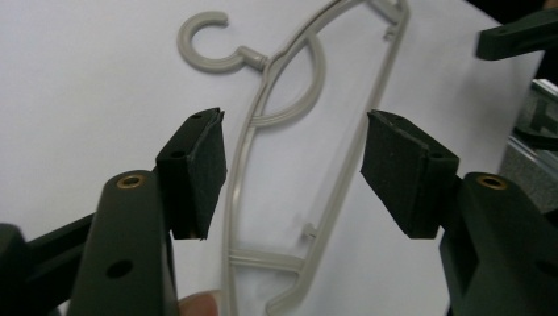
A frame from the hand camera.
1. Camera distance of point column 271, row 53?
[A] 18cm [B] 27cm
[B]
2. How far is point column 302, row 273 from me, looking through this camera?
[A] 19cm [B] 10cm
[A]
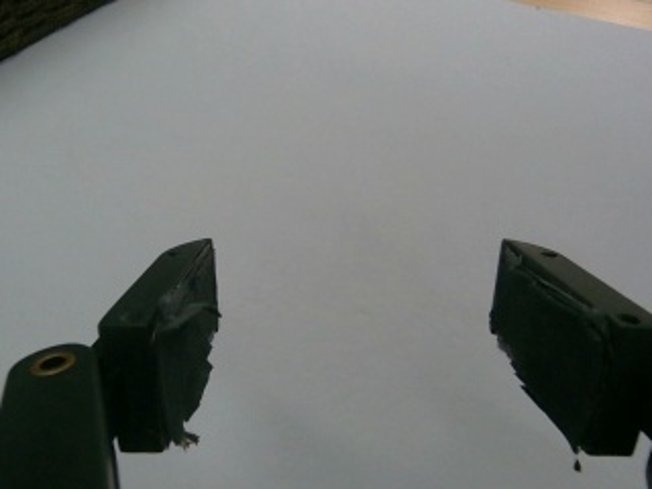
3. Camera distance of point column 210, row 53?
[A] 33cm [B] 57cm [C] 11cm [D] 20cm
[A]
4. How far is point column 632, row 176 from me, looking through this camera?
[A] 54cm [B] 25cm
[B]
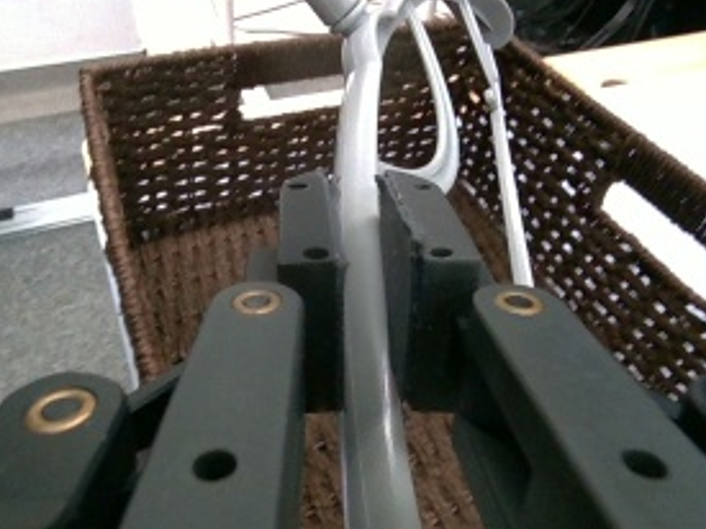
5. Camera distance of point column 663, row 88?
[A] 39cm [B] 86cm [C] 58cm [D] 127cm
[C]
6. How far is point column 188, row 93 from me, looking through this camera?
[A] 32cm [B] 62cm [C] 123cm
[A]
